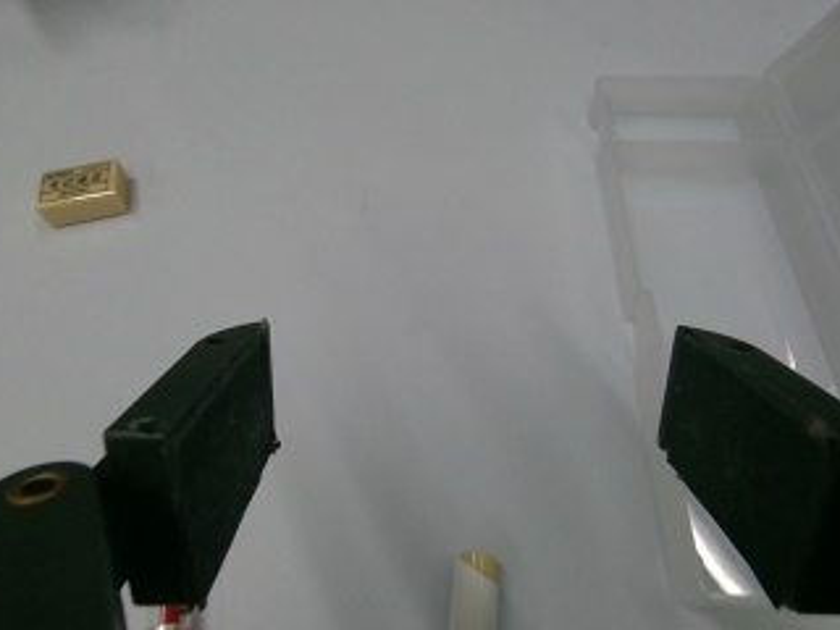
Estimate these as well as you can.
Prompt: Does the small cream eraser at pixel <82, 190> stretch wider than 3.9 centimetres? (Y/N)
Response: N

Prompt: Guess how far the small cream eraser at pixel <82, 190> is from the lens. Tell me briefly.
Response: The distance from the camera to the small cream eraser at pixel <82, 190> is 23.6 centimetres.

